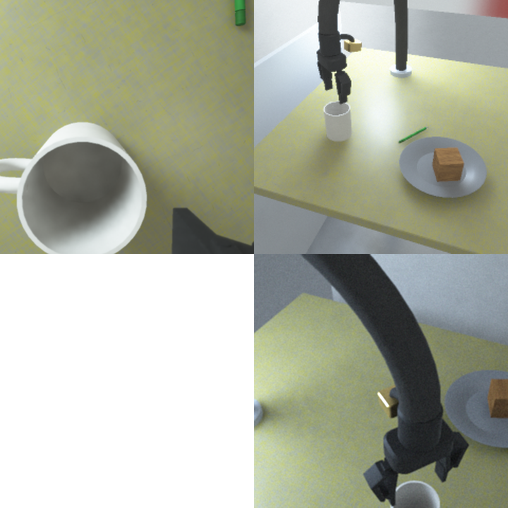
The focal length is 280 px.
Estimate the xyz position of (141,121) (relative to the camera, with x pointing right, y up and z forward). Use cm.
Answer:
(1.3, 0.5, 25.7)

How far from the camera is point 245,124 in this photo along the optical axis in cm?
27.3

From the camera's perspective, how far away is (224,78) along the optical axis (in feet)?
0.869

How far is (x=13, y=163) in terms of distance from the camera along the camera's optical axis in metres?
0.215

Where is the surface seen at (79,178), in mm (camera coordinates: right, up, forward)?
(-43, -46, 250)

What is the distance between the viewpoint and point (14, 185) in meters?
0.167

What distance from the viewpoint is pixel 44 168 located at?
0.244 meters

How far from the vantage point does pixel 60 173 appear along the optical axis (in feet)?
0.809

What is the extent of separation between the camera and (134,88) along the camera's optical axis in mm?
253

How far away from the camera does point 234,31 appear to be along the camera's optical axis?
0.262m

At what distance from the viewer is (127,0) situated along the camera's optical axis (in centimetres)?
24.4

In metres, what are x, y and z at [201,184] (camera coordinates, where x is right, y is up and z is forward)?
(0.069, -0.054, 0.273)
